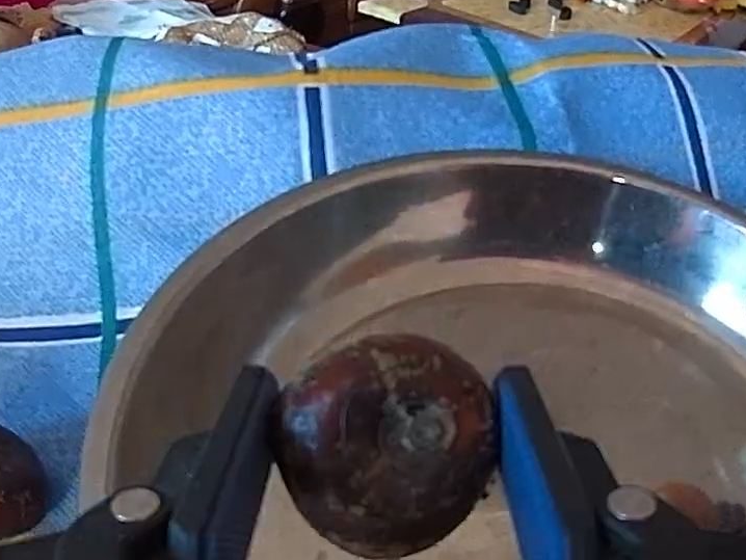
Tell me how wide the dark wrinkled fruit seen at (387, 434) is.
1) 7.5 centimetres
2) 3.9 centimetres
2) 3.9 centimetres
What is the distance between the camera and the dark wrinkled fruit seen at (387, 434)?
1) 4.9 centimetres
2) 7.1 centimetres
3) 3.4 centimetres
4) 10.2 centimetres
4) 10.2 centimetres
